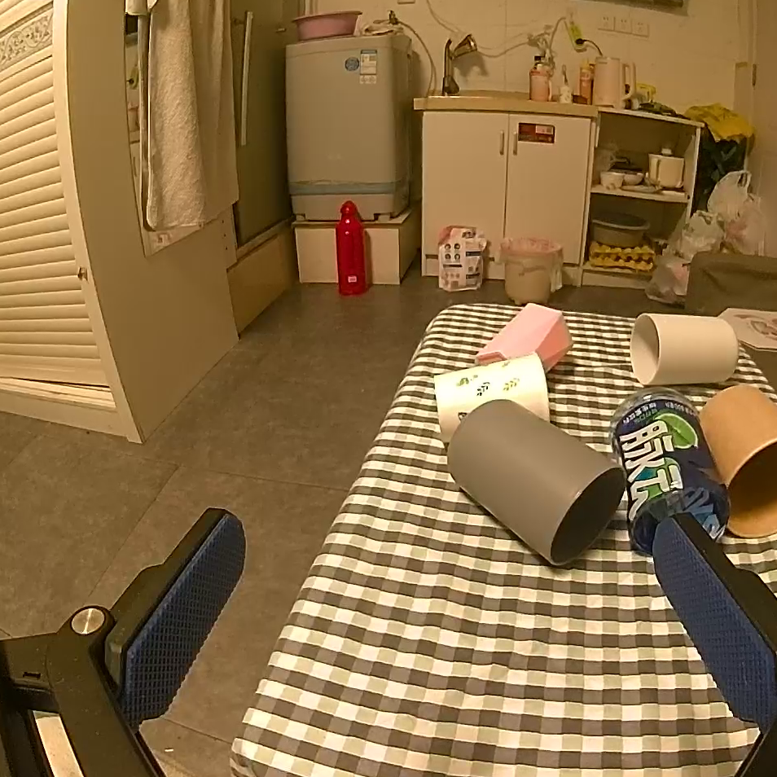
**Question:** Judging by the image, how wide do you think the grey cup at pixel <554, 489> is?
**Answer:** 6.5 cm

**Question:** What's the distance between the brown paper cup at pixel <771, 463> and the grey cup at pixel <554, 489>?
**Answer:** 20.7 cm

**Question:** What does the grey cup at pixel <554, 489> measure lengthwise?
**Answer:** 11.2 cm

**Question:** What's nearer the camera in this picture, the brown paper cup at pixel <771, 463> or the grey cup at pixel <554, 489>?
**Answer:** the grey cup

